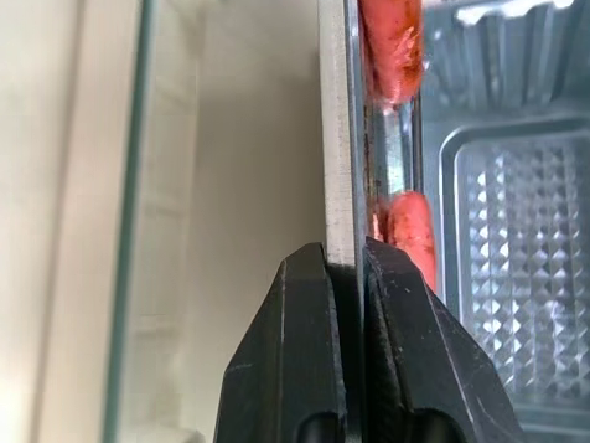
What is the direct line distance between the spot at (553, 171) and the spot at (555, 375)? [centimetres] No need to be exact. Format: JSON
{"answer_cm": 12}
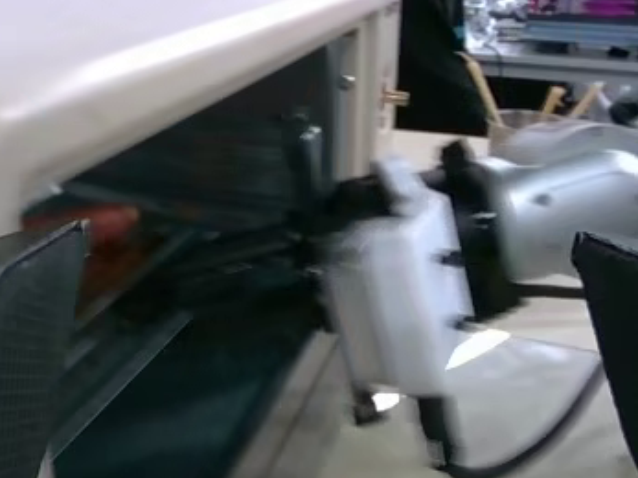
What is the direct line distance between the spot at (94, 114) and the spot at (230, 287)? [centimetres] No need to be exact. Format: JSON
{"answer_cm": 13}
